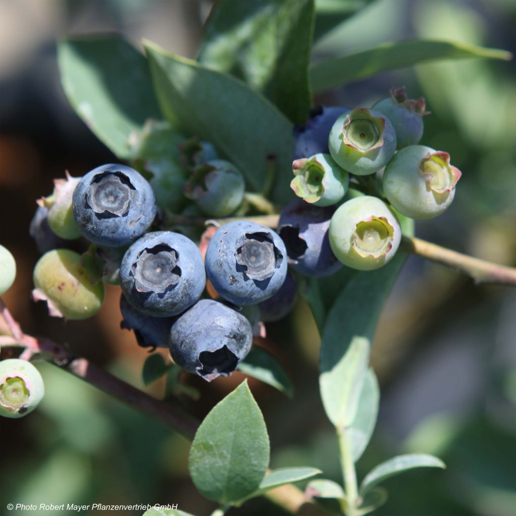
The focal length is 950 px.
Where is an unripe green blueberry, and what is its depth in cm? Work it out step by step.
Location: (421, 182)
Edges: (383, 174), (454, 188)
Size in the image = √((454 − 383)² + (188 − 174)²) = 72 px
True size ≈ 1.4 cm
Depth = focal length × true size / size in the image = 950 × 1.4 / 72 = 18.5 cm
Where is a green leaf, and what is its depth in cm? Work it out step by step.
Location: (392, 60)
Edges: (310, 73), (508, 52)
Size in the image = √((508 − 310)² + (73 − 52)²) = 199 px
True size ≈ 4.6 cm
Depth = focal length × true size / size in the image = 950 × 4.6 / 199 = 22.0 cm
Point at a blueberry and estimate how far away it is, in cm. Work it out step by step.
Location: (245, 262)
Edges: (230, 222), (262, 300)
Size in the image = √((262 − 230)² + (300 − 222)²) = 84 px
True size ≈ 1.5 cm
Depth = focal length × true size / size in the image = 950 × 1.5 / 84 = 17.0 cm
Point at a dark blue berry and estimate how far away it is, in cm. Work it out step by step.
Location: (163, 273)
Edges: (131, 303), (194, 244)
Size in the image = √((194 − 131)² + (303 − 244)²) = 86 px
True size ≈ 1.6 cm
Depth = focal length × true size / size in the image = 950 × 1.6 / 86 = 17.7 cm
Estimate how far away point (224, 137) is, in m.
0.216
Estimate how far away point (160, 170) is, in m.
0.204
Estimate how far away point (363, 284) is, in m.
0.208
